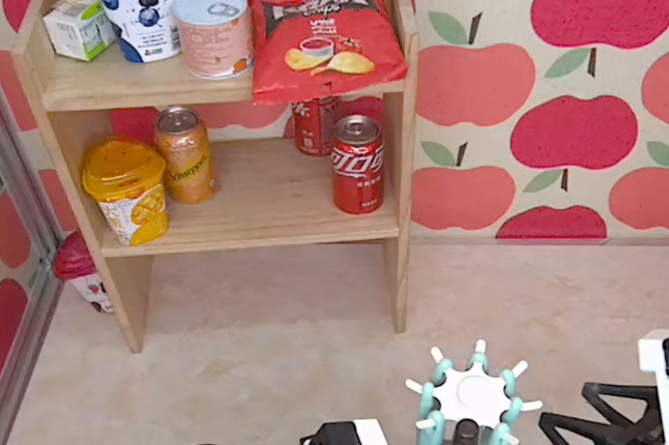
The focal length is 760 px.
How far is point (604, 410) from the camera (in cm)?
69.9
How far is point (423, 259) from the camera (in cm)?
122.9
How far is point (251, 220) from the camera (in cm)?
97.3
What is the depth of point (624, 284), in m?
1.182
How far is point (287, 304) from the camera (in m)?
1.160
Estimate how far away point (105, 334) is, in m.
1.124
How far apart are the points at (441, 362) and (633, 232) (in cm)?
79.9
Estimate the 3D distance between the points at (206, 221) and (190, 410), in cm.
26.0
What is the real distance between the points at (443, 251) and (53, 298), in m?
0.623
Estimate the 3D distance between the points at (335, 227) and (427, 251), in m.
0.298
